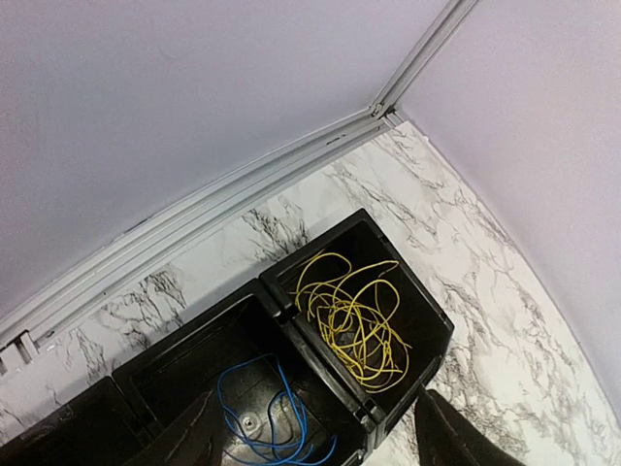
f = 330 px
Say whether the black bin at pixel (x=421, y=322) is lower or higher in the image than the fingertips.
higher
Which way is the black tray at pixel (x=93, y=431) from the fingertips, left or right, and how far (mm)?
left 134 mm
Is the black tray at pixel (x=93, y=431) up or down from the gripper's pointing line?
down
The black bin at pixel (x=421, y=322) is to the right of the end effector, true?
yes
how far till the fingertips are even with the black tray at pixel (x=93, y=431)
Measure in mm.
18 mm
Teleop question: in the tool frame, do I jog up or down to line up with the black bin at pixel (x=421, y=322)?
down
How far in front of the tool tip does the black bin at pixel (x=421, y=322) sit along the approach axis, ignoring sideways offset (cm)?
17.2 cm
